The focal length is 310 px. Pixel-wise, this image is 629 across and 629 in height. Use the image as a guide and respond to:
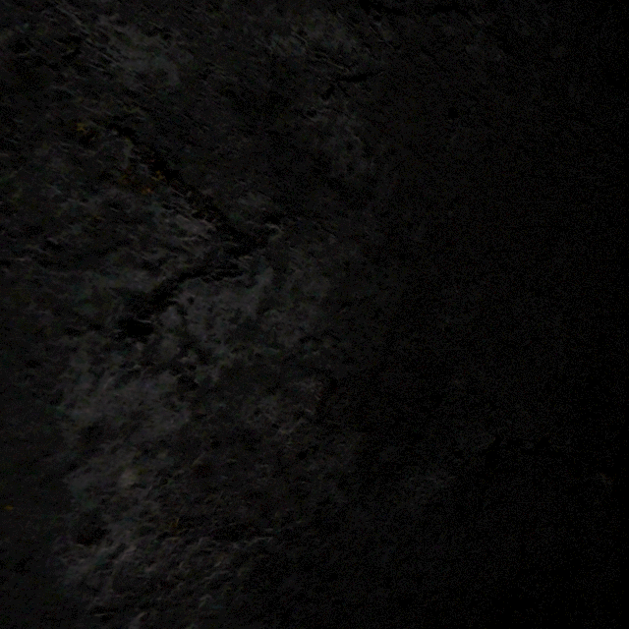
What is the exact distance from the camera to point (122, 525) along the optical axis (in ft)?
2.83

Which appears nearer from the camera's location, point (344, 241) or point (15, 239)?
point (15, 239)

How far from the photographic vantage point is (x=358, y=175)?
3.91ft

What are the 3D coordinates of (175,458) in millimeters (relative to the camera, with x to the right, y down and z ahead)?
(-405, 420, 917)

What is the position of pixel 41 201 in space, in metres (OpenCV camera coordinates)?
(-0.72, -0.30, 0.83)

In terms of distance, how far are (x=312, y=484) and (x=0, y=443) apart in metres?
0.86

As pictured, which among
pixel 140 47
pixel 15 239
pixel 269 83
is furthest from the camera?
pixel 269 83

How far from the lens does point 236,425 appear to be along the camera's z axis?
3.23 ft

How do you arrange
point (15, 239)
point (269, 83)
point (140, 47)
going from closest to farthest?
point (15, 239) → point (140, 47) → point (269, 83)

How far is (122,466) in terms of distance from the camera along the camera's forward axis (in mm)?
868

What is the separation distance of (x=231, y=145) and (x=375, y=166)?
1.80 ft

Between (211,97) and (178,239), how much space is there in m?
0.48

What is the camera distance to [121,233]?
89 cm

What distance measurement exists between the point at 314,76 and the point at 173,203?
710 mm

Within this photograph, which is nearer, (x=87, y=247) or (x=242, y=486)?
(x=87, y=247)

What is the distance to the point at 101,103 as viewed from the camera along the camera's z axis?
89cm

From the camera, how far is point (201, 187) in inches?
38.6

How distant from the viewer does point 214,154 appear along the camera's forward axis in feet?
3.28

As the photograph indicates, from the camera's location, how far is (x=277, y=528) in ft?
3.34

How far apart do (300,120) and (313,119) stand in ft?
0.17

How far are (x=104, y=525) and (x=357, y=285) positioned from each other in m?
1.04

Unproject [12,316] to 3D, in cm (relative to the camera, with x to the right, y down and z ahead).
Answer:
(-76, 1, 80)
